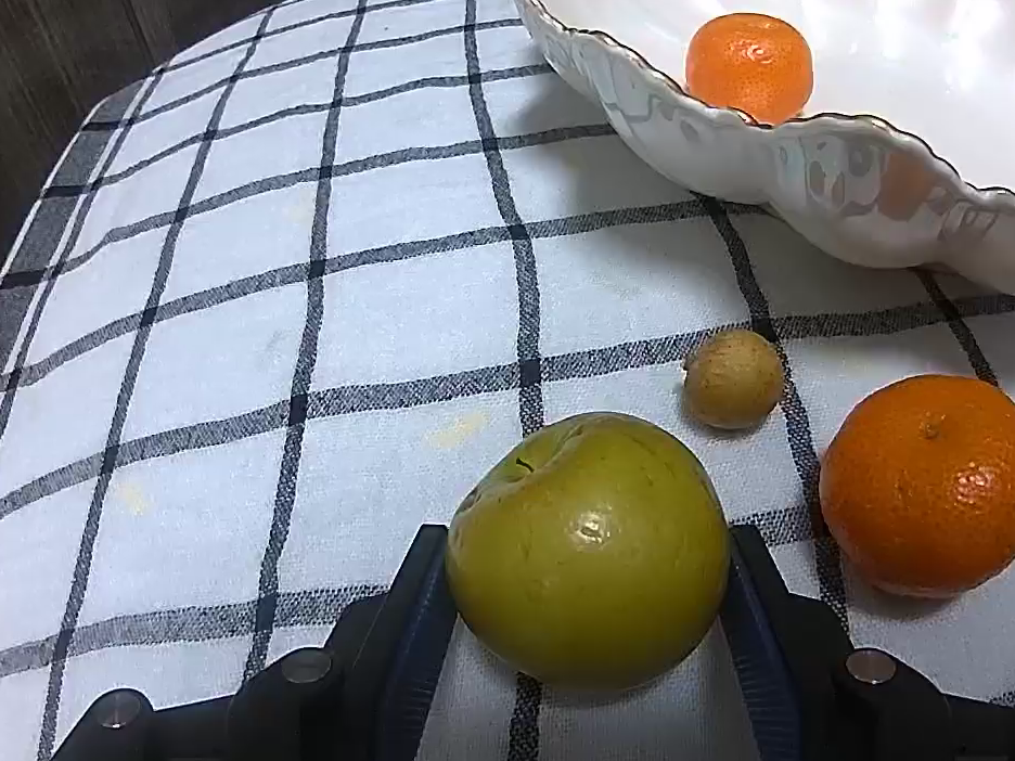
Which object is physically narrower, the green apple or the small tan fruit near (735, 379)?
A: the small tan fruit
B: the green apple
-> A
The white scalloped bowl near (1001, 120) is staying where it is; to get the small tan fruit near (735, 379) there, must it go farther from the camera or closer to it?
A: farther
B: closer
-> A
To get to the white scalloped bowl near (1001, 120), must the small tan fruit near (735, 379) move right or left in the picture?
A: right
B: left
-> A
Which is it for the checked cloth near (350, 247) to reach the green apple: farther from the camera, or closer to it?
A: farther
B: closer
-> B
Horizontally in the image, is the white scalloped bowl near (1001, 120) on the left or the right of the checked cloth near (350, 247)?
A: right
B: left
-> A
